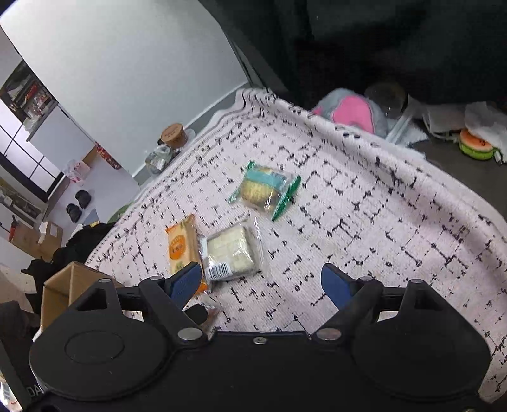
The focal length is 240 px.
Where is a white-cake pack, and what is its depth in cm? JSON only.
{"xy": [233, 250], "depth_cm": 23.6}
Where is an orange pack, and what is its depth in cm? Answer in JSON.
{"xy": [182, 244], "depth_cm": 26.7}
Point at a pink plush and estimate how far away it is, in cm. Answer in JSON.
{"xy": [352, 111], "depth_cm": 24.2}
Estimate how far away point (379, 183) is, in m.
0.215
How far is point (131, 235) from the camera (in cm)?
35.5
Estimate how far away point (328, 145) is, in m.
0.267
